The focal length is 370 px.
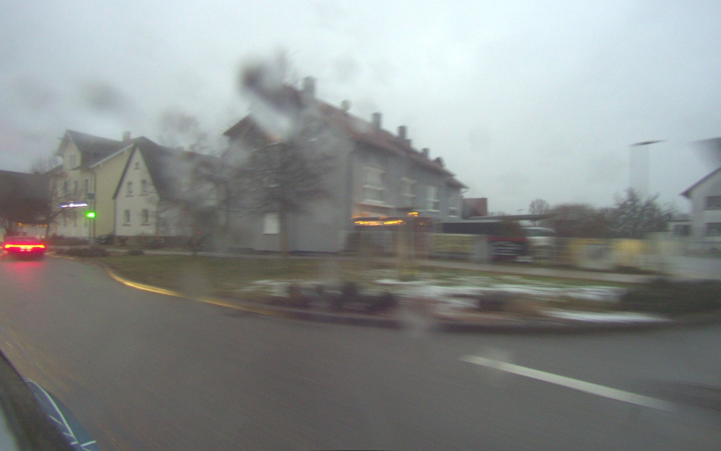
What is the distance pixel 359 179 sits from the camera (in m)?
21.9

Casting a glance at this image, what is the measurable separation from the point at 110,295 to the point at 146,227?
2970 centimetres

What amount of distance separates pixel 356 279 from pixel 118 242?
36657 mm

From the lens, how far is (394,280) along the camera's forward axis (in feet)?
31.9

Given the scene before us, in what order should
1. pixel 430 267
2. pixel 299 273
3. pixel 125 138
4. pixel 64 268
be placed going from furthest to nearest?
pixel 125 138 > pixel 64 268 > pixel 430 267 > pixel 299 273

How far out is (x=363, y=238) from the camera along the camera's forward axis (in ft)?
64.9

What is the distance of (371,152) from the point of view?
75.5 ft

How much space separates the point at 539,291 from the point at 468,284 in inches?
62.8

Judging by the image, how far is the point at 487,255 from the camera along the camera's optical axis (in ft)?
51.3

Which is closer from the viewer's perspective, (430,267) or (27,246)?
(430,267)

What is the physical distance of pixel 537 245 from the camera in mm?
14499

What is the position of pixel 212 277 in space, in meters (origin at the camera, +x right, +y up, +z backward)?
(-4.49, -1.62, -11.82)

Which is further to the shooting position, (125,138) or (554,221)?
(125,138)

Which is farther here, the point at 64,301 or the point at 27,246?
the point at 27,246

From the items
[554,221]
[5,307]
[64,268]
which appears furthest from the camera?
[64,268]

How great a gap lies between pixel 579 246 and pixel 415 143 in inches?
322

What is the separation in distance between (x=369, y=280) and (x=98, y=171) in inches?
1709

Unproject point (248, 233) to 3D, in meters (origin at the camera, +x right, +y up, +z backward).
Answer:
(-7.49, -0.63, -26.46)

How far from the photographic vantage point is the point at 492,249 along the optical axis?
15510 millimetres

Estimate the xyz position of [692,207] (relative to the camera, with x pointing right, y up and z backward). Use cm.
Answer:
(3649, 178, -4053)

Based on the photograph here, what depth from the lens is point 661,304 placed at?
6305mm

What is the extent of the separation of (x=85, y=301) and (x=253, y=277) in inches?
166

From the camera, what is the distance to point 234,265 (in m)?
15.4
